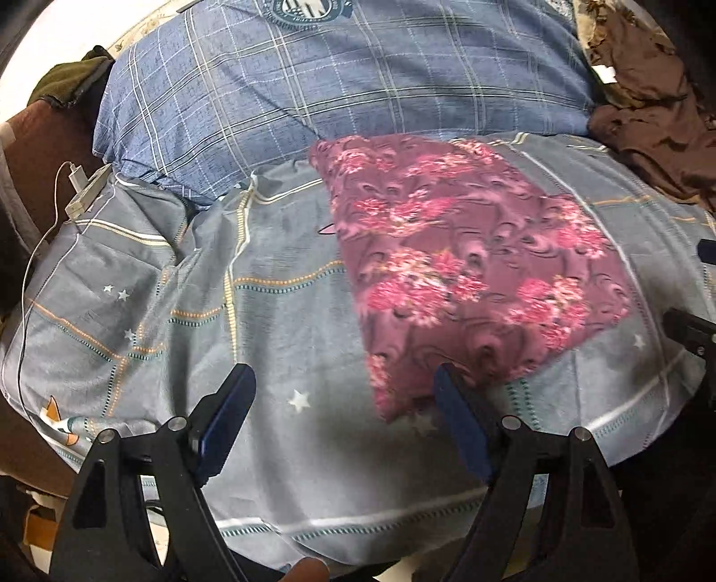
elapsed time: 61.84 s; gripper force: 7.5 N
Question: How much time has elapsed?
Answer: 61.84 s

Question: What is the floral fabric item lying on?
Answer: It is lying on the grey bedsheet with stars and stripes.

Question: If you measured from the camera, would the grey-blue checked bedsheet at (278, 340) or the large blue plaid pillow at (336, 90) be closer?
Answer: The grey-blue checked bedsheet is in front.

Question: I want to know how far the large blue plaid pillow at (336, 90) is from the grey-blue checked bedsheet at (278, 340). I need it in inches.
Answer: It's about 14.7 in.

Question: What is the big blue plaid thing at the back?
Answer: A large pillow or cushion

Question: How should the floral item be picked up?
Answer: Pinch the fabric gently at an edge or corner and lift slowly.

